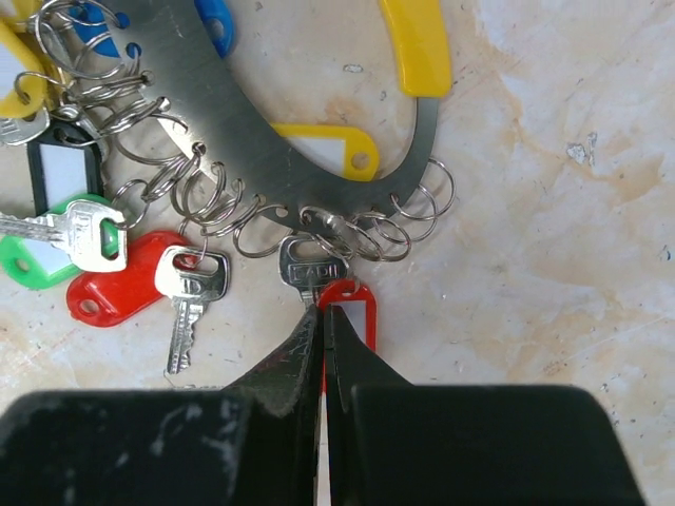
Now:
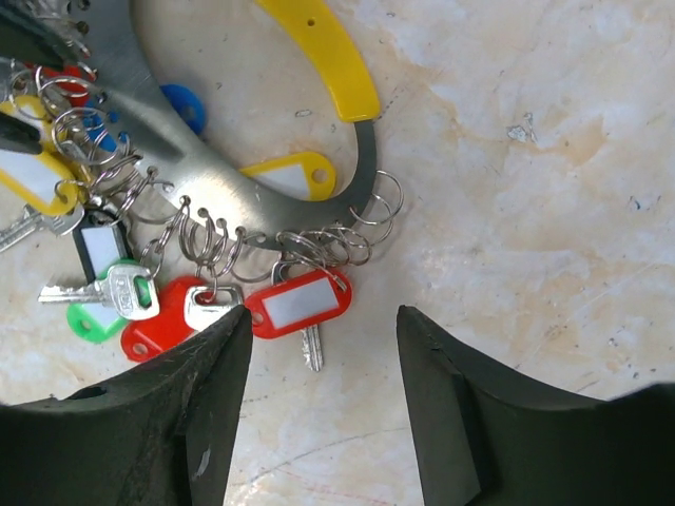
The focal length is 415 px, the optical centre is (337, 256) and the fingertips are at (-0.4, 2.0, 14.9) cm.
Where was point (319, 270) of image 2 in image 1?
[336, 258]
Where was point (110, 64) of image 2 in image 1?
out of view
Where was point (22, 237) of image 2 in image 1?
out of view
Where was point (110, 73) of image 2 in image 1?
out of view
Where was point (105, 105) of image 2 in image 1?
[115, 3]
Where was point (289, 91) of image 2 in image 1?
[343, 36]
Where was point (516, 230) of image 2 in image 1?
[546, 255]
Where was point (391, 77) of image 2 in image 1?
[463, 53]
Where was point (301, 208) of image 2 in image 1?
[335, 185]
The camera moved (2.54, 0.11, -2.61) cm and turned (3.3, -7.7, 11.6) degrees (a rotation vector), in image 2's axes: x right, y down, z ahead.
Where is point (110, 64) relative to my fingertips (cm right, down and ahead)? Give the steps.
Match in image 1: out of view, so can't triangulate
Estimated depth ≈ 15.5 cm
Right of the camera ≈ -8.6 cm
Down from the camera ≈ -7.3 cm
Offset = (right, down, depth) - fingertips = (-8.6, -7.3, 15.5) - (-0.4, 2.0, 14.9) = (-8.2, -9.3, 0.6) cm
Between the fingers? no
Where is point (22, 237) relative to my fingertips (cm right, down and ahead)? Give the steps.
Match in image 1: out of view, so can't triangulate
Estimated depth ≈ 17.6 cm
Right of the camera ≈ -13.6 cm
Down from the camera ≈ -0.8 cm
Offset = (right, down, depth) - fingertips = (-13.6, -0.8, 17.6) - (-0.4, 2.0, 14.9) = (-13.2, -2.8, 2.7) cm
Between the fingers? no
